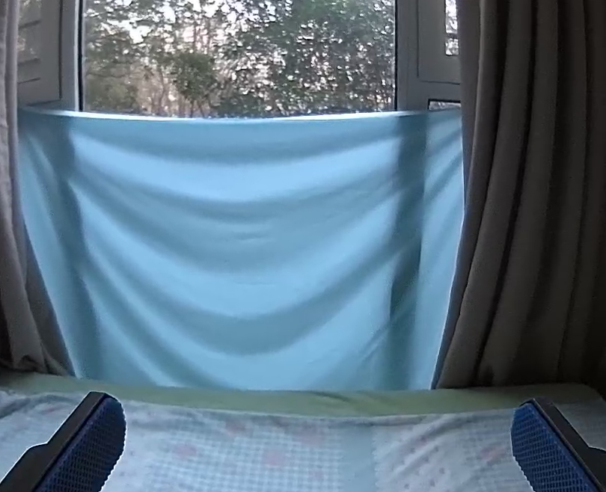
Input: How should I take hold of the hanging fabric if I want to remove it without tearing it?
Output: Hold it gently near its top corners and free each side slowly rather than yanking it from the middle.
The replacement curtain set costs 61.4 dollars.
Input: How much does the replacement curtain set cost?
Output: 61.4 dollars
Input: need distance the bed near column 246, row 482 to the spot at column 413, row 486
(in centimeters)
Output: Estimated: 30.3 centimeters.
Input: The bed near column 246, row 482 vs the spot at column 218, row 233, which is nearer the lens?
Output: The bed near column 246, row 482.
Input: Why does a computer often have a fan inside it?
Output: The fan moves air to carry heat away from parts such as the processor so they don't overheat.
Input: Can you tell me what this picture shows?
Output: A light blue cloth hangs across the lower part of a window between two heavy curtains, with trees outside and a patterned fabric surface in front.
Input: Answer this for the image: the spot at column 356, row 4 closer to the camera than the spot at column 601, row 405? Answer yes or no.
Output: No
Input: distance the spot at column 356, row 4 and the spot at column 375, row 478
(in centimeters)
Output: I'd say 107.2 centimeters.
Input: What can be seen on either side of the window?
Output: Long grey-brown curtains
